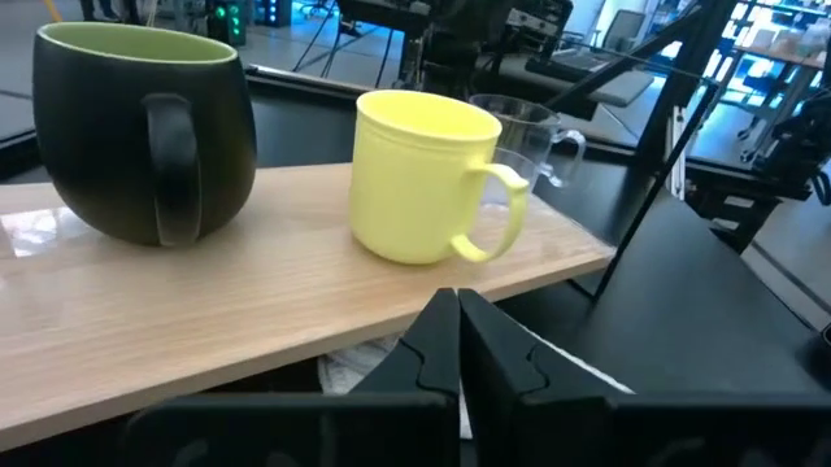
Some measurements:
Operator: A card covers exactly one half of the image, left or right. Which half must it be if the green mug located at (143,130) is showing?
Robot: right
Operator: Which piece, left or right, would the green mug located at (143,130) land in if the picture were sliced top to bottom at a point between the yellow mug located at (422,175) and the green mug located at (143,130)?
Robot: left
